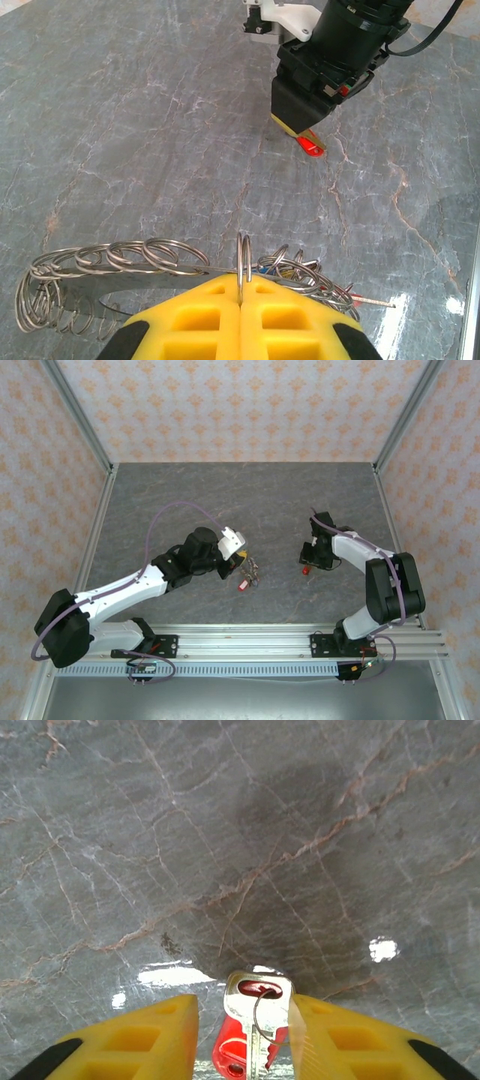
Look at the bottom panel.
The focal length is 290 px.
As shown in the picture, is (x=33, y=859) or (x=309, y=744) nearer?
(x=309, y=744)

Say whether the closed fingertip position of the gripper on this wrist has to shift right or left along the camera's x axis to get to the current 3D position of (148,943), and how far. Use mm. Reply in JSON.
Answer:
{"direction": "left", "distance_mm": 34}

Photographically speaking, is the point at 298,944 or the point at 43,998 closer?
the point at 298,944

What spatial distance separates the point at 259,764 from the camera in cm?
8.1

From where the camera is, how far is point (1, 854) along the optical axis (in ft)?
0.343

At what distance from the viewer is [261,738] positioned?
0.259 ft

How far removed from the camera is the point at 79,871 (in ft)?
0.332

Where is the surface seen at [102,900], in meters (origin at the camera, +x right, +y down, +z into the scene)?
(-0.050, 0.001, 0.103)

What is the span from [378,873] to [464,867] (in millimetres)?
22

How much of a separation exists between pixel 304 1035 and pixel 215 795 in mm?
69

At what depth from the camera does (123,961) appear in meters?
0.109

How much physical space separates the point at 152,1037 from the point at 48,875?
7.1 centimetres

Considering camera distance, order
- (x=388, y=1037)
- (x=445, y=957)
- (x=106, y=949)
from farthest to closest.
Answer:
(x=106, y=949)
(x=445, y=957)
(x=388, y=1037)

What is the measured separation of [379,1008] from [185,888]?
76mm

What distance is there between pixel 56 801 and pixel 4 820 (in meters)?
0.023

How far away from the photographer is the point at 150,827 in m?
0.092

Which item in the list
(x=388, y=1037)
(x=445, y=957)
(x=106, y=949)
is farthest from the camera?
(x=106, y=949)

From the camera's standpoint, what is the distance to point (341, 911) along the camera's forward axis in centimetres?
8.9

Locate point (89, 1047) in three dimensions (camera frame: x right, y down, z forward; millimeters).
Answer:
(-32, 32, 61)

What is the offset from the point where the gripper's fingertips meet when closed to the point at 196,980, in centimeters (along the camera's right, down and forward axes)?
(-1.7, -0.5, 1.3)

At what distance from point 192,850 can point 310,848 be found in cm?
3.6

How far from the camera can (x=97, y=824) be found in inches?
3.73

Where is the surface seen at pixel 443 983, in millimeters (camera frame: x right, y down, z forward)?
(63, 27, 91)

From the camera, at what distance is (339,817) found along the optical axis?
0.268ft

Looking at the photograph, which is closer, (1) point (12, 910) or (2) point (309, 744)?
(2) point (309, 744)

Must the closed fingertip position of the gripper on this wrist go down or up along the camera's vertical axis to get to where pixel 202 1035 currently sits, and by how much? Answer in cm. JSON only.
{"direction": "down", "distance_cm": 1.8}

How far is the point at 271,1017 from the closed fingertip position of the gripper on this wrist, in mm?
12
